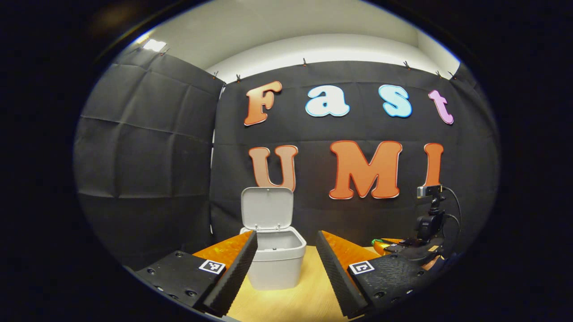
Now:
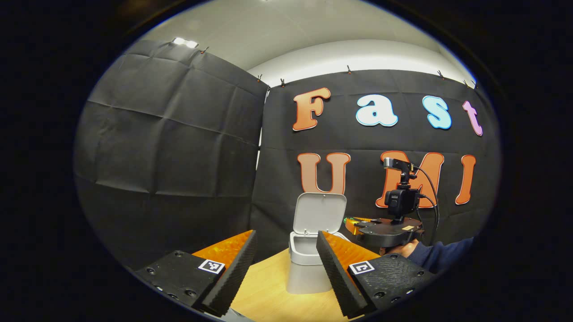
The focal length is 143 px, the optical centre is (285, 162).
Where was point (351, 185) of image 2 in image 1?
[302, 178]
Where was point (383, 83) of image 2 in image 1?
[338, 74]
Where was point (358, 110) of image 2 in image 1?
[308, 101]
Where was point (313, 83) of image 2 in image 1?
[267, 77]
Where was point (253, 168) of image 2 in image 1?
[208, 166]
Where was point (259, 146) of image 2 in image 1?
[213, 144]
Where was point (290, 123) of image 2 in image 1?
[242, 118]
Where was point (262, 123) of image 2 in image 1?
[215, 120]
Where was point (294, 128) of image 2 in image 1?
[246, 123]
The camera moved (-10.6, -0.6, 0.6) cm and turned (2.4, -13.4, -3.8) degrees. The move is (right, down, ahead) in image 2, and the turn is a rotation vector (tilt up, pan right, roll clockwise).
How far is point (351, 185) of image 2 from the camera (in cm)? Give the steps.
In image 1: (302, 178)
Lens distortion: too large to triangulate
Estimated depth ~ 74.2 cm
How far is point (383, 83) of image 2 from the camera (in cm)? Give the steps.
In image 1: (338, 74)
Lens distortion: too large to triangulate
Estimated depth ~ 68.6 cm
